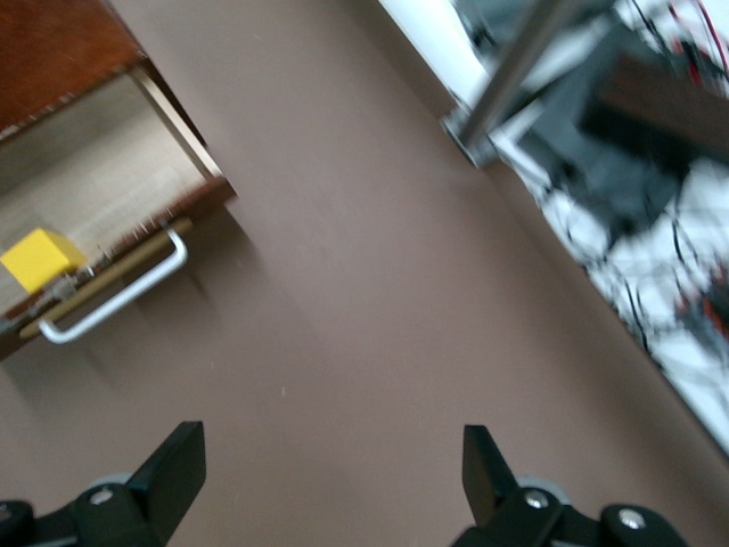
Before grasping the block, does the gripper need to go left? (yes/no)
yes

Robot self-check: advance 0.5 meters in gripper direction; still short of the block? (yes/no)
no

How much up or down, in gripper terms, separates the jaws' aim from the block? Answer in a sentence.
The TCP, moving up or down in the tool frame to center on the block, needs to go 0.045 meters up.

